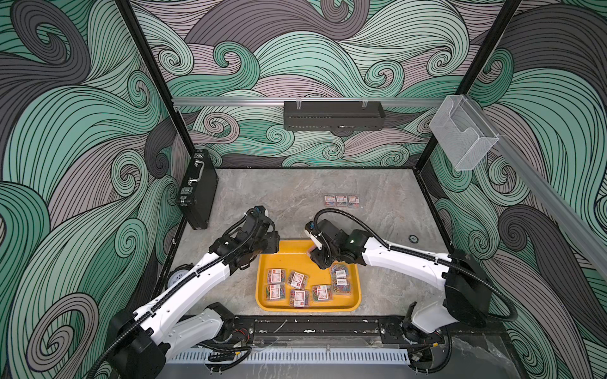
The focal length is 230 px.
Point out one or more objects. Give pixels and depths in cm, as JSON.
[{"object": "paper clip box five", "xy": [298, 280], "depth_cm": 82.7}, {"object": "paper clip box four", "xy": [274, 276], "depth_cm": 84.1}, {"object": "paper clip box three", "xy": [341, 200], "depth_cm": 107.1}, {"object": "black briefcase with metal handle", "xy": [195, 199], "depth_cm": 86.4}, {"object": "paper clip box ten", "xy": [340, 286], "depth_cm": 82.2}, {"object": "black base rail", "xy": [248, 331], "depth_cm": 74.1}]
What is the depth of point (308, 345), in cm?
72.8
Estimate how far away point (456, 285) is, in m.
0.412
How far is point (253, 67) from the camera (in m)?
0.882
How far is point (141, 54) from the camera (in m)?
0.813
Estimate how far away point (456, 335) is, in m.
0.741
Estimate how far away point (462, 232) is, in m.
0.953
